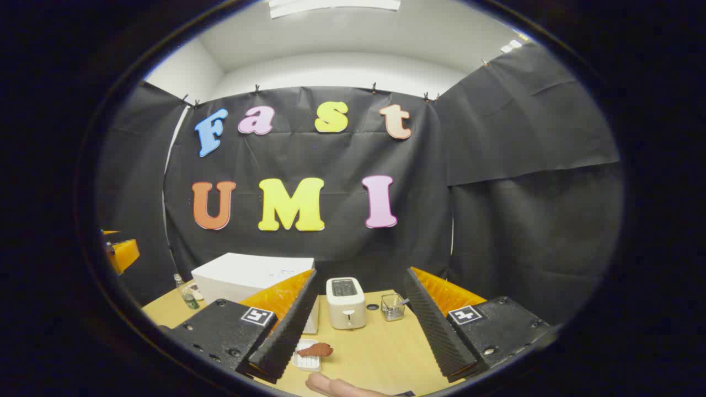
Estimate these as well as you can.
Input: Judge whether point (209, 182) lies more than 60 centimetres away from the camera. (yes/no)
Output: yes
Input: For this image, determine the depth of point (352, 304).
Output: 46.5 centimetres
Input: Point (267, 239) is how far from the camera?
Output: 82.7 centimetres
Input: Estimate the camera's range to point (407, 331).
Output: 44.2 centimetres
